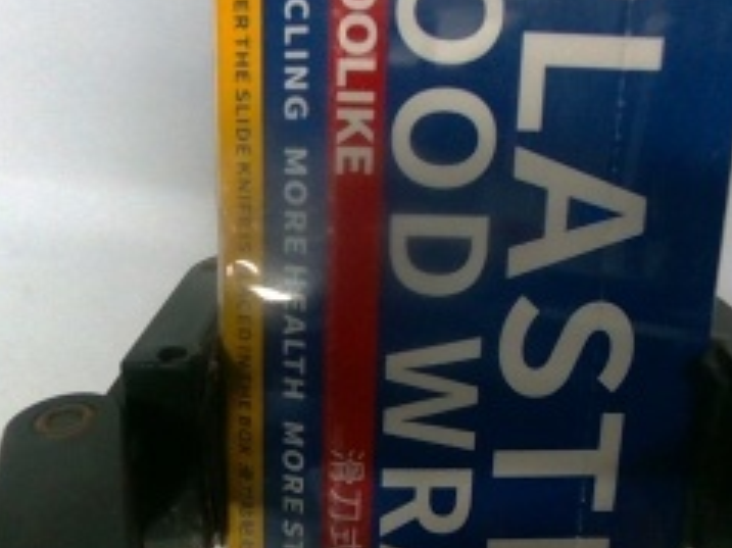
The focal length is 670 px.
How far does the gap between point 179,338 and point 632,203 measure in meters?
0.045

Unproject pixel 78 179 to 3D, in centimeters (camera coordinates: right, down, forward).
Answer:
(-5.4, -1.8, 12.4)

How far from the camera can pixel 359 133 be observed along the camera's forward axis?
0.057m

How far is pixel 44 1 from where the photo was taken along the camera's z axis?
11.8 centimetres

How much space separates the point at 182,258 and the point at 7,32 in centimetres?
5.1

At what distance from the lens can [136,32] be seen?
0.391ft

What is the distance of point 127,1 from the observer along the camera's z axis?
0.387 feet

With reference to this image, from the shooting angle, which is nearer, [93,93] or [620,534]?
[620,534]

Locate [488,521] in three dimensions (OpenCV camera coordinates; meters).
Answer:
(0.012, 0.023, 0.063)

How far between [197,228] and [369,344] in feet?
0.245

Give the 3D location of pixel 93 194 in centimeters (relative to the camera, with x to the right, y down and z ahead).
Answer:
(-5.1, -1.5, 12.5)

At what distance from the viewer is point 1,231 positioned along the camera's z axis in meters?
0.126

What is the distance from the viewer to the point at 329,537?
64mm

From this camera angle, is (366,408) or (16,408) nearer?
(366,408)

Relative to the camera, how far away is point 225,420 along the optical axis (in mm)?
64

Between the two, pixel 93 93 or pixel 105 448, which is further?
pixel 93 93

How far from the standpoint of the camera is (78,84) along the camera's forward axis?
121mm

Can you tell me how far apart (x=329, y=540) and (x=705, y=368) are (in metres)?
0.038

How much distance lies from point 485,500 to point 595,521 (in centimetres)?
1.1

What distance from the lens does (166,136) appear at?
123mm
